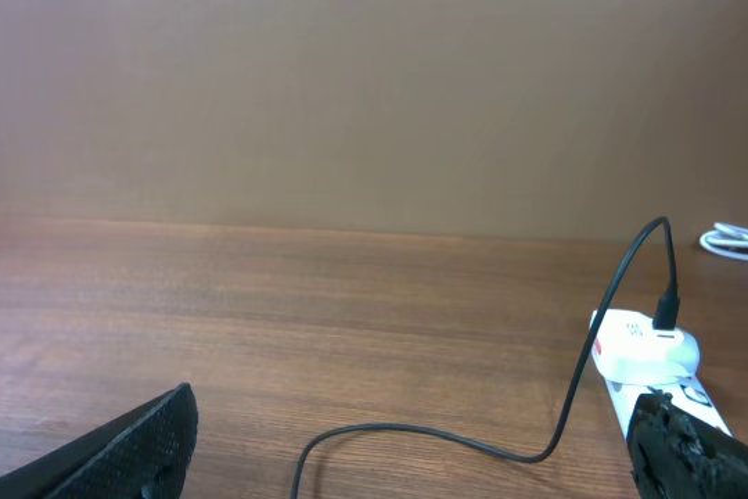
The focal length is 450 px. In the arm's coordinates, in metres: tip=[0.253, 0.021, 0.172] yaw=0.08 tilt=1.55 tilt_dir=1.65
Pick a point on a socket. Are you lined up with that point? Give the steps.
Socket: at (647, 352)
Going straight down, the gripper lands: below the image
Offset right in the image ~ 0.169 m
Offset up in the image ~ 0.189 m
Image right, in the arm's axes = (cos(yaw), sin(yaw)) = (cos(0.08), sin(0.08)) = (0.997, 0.080)
Image up, in the arm's axes = (-sin(yaw), cos(yaw)) = (-0.080, 0.997)
Move = offset right * image right + offset up * image up = 0.169 * (0.997, 0.080) + 0.189 * (-0.080, 0.997) = (0.153, 0.202) m
Target = tip + move = (0.253, 0.021) + (0.153, 0.202) = (0.406, 0.223) m
Distance to move = sqrt(0.153**2 + 0.202**2) = 0.253 m
Lined up (within 0.02 m)? 0.253 >= 0.02, so no
